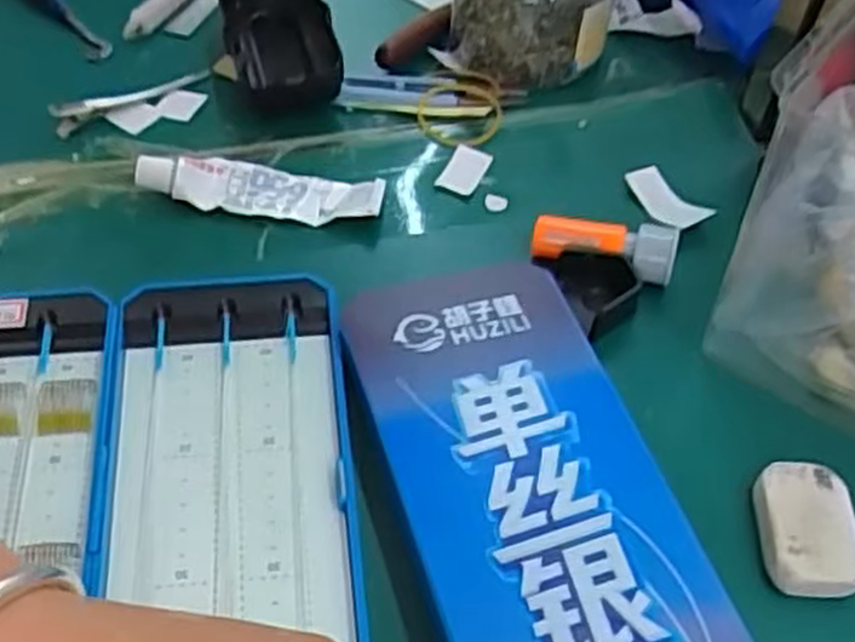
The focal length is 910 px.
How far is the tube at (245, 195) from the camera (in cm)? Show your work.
Edges: (134, 175), (382, 208)
Real size ≈ 11.4 cm
Size in pixels = √((382 − 134)² + (208 − 175)²) = 250 px
Depth = focal length × real size ÷ size in pixels = 910 × 11.4 ÷ 250 = 41.5 cm
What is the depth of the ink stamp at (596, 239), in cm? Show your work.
Edges: (532, 231), (675, 259)
Real size ≈ 6.2 cm
Size in pixels = √((675 − 532)² + (259 − 231)²) = 146 px
Depth = focal length × real size ÷ size in pixels = 910 × 6.2 ÷ 146 = 38.6 cm
